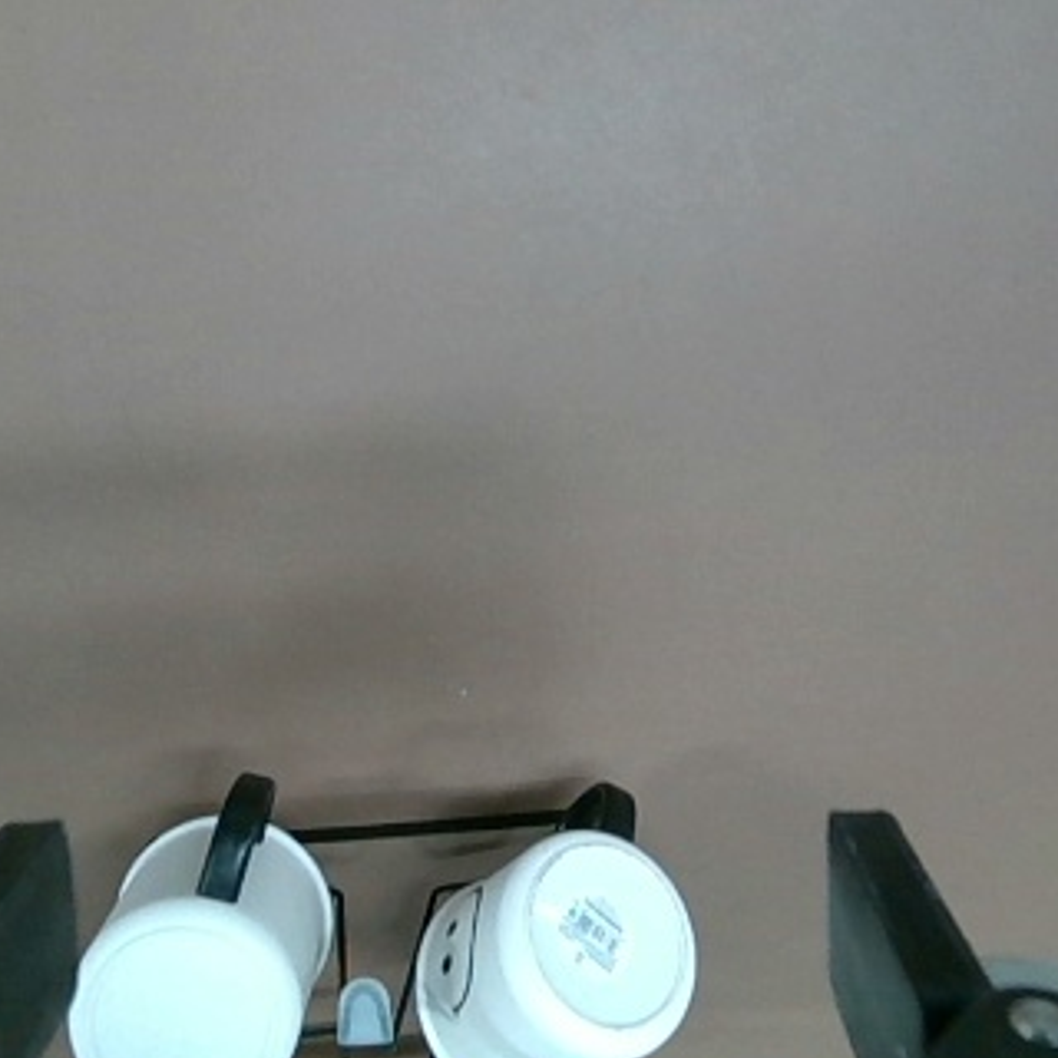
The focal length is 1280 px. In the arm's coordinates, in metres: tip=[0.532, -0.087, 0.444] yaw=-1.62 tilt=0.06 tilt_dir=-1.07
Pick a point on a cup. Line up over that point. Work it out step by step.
Cup: at (203, 963)
Spot straight below the gripper: (456, 420)
Gap right in the image ≈ -0.095 m
Gap up in the image ≈ -0.178 m
Image right, in the arm's axes = (cos(yaw), sin(yaw)) = (cos(-1.62), sin(-1.62)) = (-0.049, -0.999)
Image up, in the arm's axes = (-sin(yaw), cos(yaw)) = (0.999, -0.049)
Move = gap right × image right + gap up × image up = -0.095 × (-0.049, -0.999) + (-0.178) × (0.999, -0.049) = (-0.173, 0.104) m
Goal = tip + move = (0.532, -0.087) + (-0.173, 0.104) = (0.359, 0.017) m
Length of the move = √((-0.173)² + 0.104²) = 0.202 m
Already lined up (within 0.02 m)? 0.202 ≥ 0.02, so no
